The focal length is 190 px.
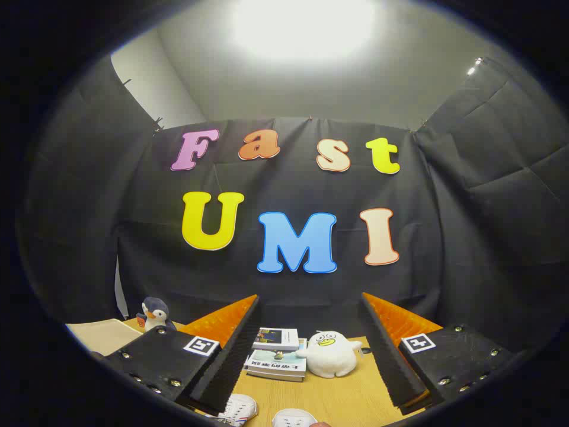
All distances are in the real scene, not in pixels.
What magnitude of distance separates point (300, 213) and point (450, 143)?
0.934 metres

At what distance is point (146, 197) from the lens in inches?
37.67

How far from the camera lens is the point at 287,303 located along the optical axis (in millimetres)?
781

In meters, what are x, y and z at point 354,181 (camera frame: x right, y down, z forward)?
(0.343, -0.189, 0.914)

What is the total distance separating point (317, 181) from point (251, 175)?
0.339 metres

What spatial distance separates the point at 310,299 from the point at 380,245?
0.427m

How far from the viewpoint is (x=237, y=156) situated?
40.15 inches

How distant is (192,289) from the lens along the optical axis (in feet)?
2.685

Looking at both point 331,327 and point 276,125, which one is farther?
point 276,125

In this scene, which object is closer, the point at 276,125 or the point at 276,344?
the point at 276,344

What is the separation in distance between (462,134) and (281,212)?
3.520 ft

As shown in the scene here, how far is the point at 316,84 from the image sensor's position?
5.038 feet

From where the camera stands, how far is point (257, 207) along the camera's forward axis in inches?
36.67

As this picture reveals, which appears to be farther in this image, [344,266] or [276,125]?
[276,125]

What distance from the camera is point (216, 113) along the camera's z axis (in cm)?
202.8

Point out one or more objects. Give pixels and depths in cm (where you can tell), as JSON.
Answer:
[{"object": "wooden table", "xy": [339, 397]}, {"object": "white plush duck", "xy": [329, 353], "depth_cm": 37.8}, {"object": "penguin plush", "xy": [154, 314]}]

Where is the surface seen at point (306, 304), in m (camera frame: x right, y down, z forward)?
(0.085, 0.460, 0.769)

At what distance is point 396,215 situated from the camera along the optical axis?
2.727 ft
